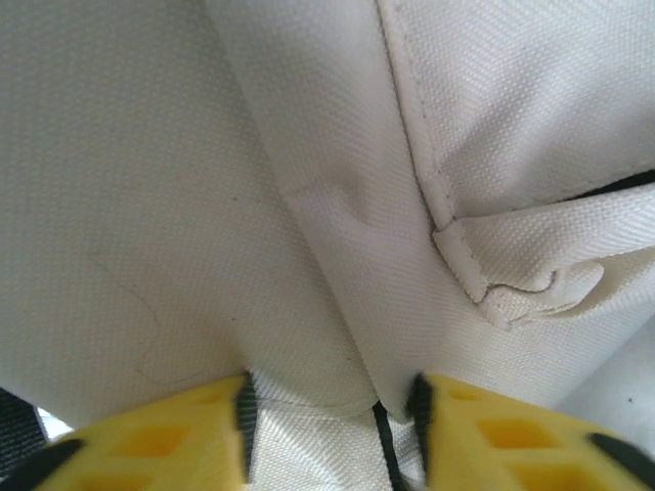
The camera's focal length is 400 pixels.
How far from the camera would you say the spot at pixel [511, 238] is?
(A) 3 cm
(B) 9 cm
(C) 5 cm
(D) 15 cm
B
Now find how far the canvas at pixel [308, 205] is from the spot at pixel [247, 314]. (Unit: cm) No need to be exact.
3 cm.
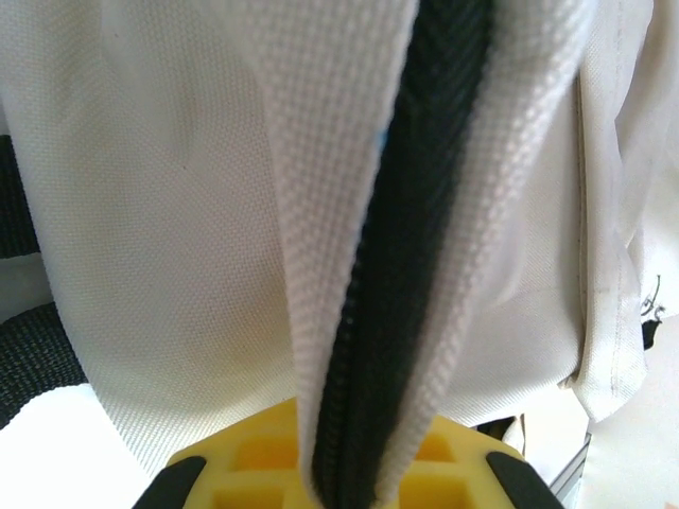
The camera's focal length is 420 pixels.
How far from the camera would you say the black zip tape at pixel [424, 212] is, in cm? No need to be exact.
5 cm.
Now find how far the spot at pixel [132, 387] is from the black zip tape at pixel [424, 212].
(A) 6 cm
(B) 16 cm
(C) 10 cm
C
